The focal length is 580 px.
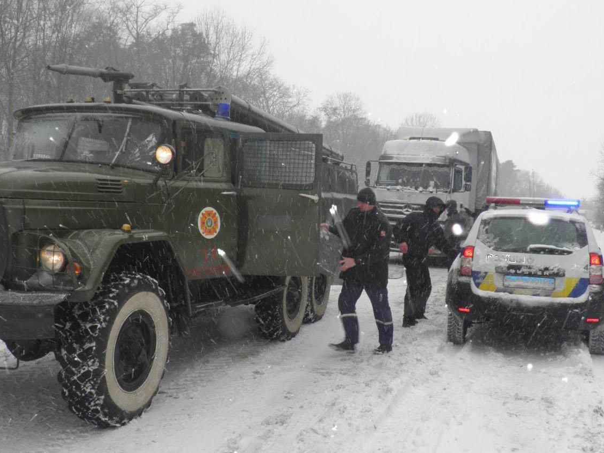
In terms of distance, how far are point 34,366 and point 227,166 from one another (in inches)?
105

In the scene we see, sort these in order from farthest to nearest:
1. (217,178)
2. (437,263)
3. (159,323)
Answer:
(437,263), (217,178), (159,323)

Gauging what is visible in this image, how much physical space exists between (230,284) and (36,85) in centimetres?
2593

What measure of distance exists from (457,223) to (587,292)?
23.1 feet

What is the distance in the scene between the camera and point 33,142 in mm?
5066

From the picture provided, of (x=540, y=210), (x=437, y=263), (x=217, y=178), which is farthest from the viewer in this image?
(x=437, y=263)

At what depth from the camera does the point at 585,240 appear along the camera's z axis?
21.1 ft

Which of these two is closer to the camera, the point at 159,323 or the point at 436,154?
the point at 159,323

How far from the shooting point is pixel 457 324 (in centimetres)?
673

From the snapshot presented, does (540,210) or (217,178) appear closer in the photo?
(217,178)

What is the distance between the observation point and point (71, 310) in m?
3.86

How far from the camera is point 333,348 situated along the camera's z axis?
257 inches

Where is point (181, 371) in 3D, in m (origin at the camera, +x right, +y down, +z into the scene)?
(-1.17, 1.40, 5.54)

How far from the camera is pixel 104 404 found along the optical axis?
384 centimetres

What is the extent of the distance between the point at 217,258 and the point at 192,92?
7.39ft

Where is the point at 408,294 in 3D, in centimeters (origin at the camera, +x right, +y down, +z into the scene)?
(146, 94, 798)

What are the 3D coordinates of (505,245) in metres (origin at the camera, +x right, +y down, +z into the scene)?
(2.27, 0.21, 6.51)

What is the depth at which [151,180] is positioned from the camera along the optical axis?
15.6 ft

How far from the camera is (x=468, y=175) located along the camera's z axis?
1614cm

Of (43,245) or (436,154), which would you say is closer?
(43,245)

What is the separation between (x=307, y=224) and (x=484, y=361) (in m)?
2.39

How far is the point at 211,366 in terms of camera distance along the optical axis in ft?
18.8

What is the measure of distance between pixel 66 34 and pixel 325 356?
28.6 meters
